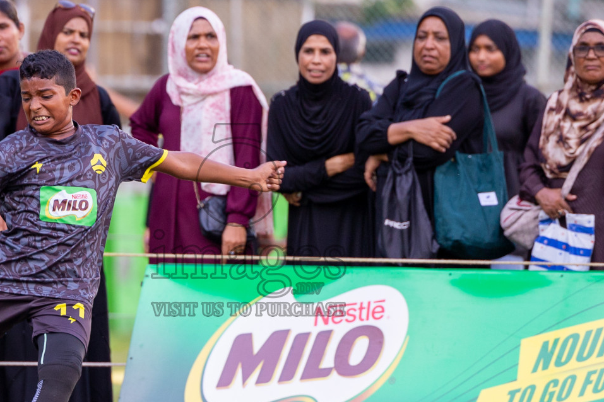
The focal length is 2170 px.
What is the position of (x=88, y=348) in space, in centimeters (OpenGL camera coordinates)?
(-118, -82, -1198)

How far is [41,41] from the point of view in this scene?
12.9 metres

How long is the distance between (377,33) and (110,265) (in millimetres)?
9231

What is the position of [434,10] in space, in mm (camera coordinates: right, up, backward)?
(758, 1092, -12446)

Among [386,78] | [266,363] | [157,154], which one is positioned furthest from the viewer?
[386,78]

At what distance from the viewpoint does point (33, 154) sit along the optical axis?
360 inches

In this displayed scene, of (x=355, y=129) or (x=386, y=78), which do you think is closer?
(x=355, y=129)

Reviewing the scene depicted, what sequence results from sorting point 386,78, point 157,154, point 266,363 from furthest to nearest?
point 386,78
point 266,363
point 157,154

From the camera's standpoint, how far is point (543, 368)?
1114 centimetres

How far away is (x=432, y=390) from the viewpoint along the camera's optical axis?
11.2 meters

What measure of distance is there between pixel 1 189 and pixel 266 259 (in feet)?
10.1

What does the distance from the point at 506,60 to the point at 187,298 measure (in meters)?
2.71

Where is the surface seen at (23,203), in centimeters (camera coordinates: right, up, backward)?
(-118, -1, -913)

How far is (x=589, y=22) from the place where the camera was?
12.3 metres

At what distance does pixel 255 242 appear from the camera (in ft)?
41.8

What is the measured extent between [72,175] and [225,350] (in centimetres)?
251

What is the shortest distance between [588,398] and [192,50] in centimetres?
321

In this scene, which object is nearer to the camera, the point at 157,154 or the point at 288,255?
the point at 157,154

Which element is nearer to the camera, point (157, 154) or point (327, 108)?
point (157, 154)

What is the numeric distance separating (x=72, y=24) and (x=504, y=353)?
3.32 m

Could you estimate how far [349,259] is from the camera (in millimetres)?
11460

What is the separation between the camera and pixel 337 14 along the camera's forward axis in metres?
31.4

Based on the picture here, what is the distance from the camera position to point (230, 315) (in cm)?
1150
